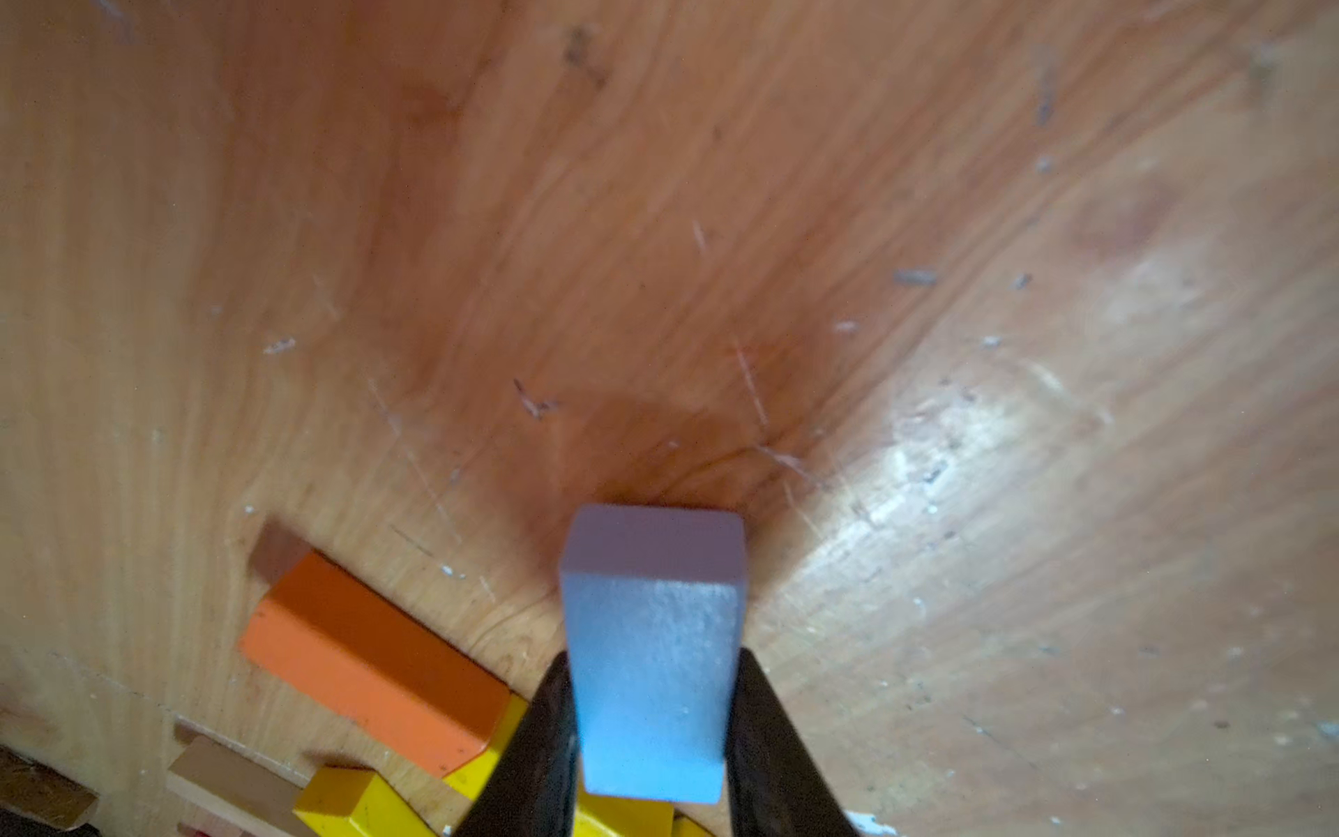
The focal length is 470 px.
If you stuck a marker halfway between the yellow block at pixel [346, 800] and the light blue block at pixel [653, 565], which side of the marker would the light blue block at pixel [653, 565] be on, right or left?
right
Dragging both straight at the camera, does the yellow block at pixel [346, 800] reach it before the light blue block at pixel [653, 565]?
no
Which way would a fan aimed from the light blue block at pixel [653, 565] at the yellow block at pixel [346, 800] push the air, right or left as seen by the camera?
left
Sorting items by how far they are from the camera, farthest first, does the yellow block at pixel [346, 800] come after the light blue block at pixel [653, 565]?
no
